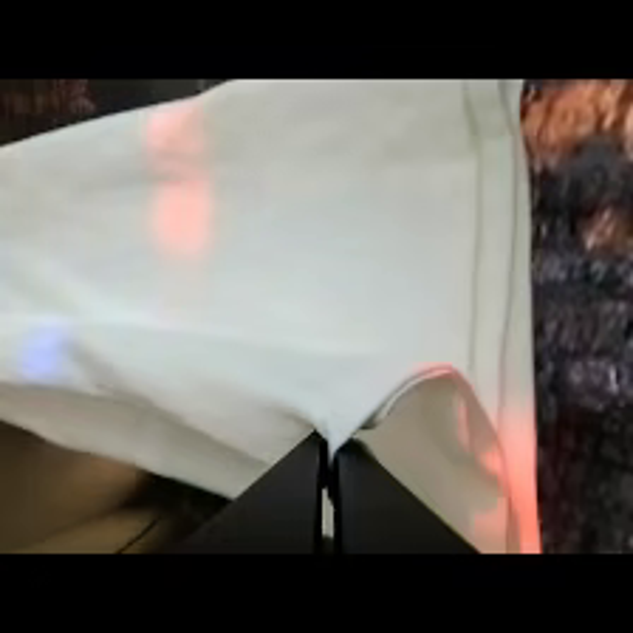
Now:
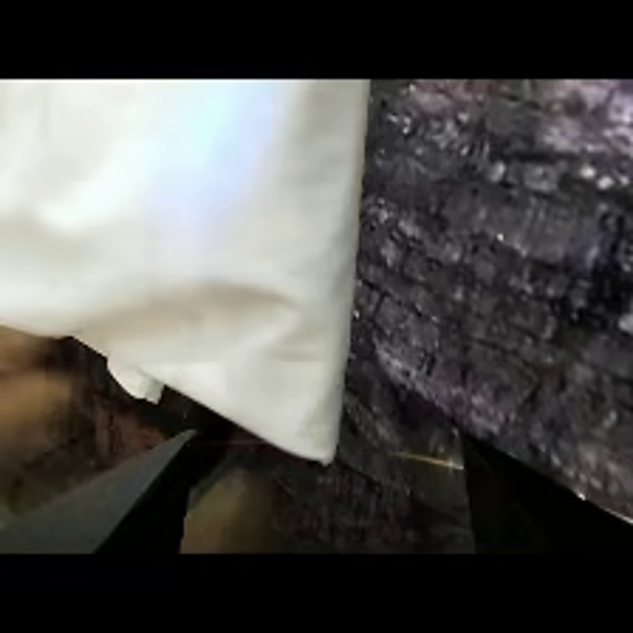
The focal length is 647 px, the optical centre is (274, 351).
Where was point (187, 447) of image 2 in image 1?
on the gripper
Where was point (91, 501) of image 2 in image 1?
on the gripper
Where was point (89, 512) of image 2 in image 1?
on the gripper
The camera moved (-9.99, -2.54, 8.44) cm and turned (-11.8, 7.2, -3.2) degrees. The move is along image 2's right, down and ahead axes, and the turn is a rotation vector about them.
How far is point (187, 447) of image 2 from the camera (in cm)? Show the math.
Same point in image 1: it moves with the camera, so can't triangulate
Estimated depth ~ 15.6 cm
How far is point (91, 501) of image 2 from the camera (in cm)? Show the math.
Same point in image 1: it moves with the camera, so can't triangulate
Estimated depth ~ 12.2 cm
